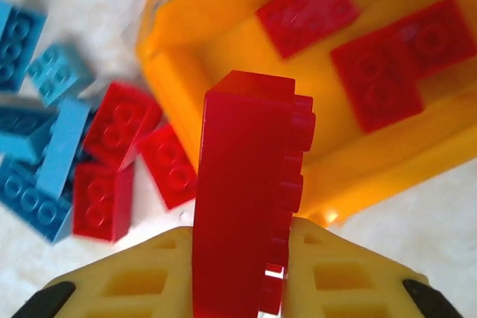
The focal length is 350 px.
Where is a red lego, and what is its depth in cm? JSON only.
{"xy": [250, 188], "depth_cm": 7.3}
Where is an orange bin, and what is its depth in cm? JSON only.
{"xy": [410, 161], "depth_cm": 12.9}
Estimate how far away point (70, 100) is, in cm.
21.5
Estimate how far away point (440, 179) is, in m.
0.197
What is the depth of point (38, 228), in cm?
23.5
